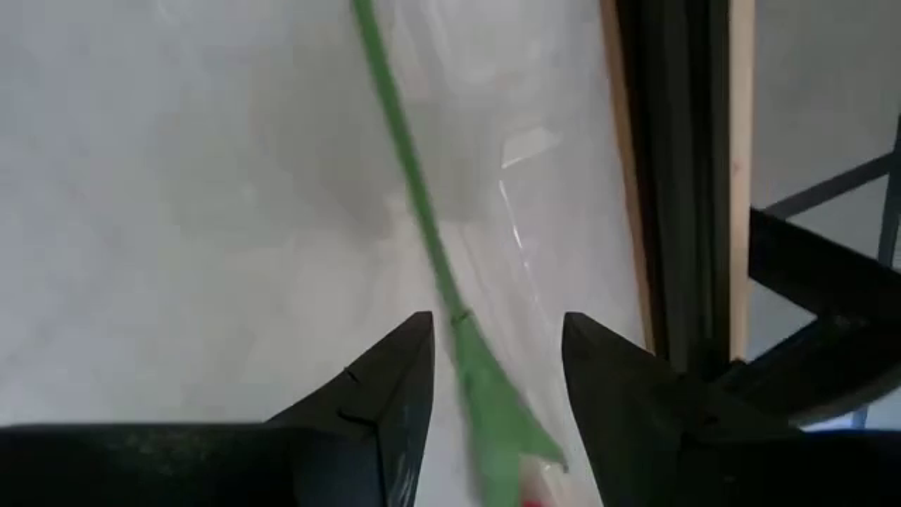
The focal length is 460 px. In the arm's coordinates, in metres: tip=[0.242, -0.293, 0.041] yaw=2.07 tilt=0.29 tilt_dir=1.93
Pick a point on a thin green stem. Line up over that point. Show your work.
Thin green stem: pixel (428, 231)
Where the gripper would land: (455, 271)
Error right in the image ≈ -0.008 m
Error up in the image ≈ 0.015 m
Image right, in the arm's axes = (cos(yaw), sin(yaw)) = (cos(2.07), sin(2.07)) = (-0.479, 0.878)
Image up, in the arm's axes = (-sin(yaw), cos(yaw)) = (-0.878, -0.479)
Move = error right × image right + error up × image up = -0.008 × (-0.479, 0.878) + 0.015 × (-0.878, -0.479) = (-0.009, -0.014) m
Goal = tip + move = (0.242, -0.293) + (-0.009, -0.014) = (0.233, -0.307) m
Length of the move = √((-0.009)² + (-0.014)²) = 0.017 m
Lined up before the move (within 0.02 m)? 0.017 < 0.02, so yes
